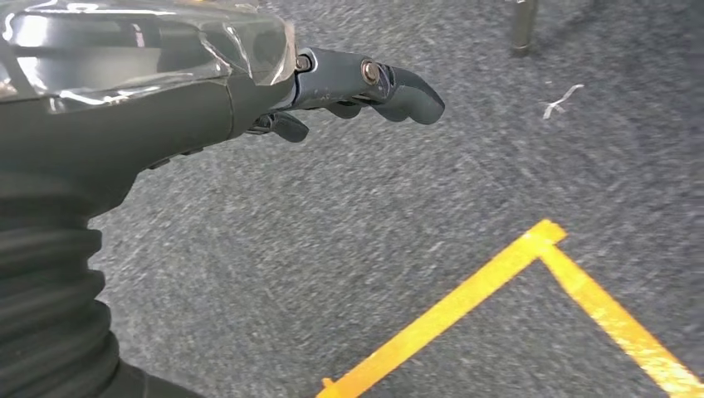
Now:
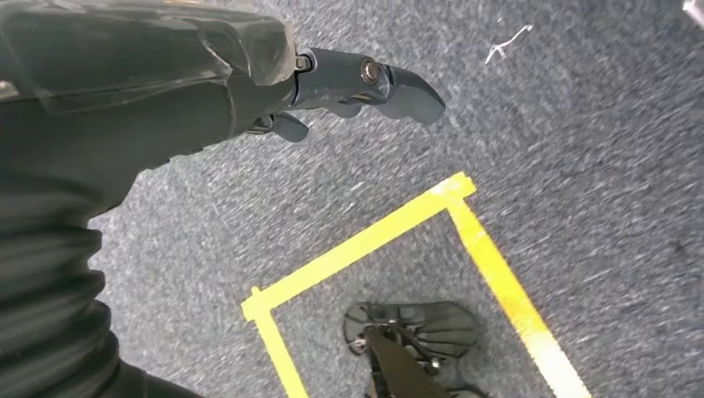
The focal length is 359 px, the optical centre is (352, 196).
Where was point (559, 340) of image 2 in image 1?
out of view
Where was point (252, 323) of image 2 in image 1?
out of view
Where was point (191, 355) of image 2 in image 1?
out of view
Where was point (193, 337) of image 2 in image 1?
out of view
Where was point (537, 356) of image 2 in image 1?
out of view
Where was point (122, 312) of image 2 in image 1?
out of view
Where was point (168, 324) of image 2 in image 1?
out of view
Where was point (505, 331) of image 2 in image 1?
out of view
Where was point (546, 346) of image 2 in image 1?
out of view
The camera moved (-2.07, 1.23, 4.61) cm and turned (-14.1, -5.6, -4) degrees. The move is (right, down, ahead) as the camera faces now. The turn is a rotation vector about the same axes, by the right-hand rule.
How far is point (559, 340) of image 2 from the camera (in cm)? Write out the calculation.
Match in image 1: out of view, so can't triangulate
Depth ≈ 51.5 cm
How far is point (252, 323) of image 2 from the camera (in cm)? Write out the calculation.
Match in image 1: out of view, so can't triangulate
Depth ≈ 71.3 cm
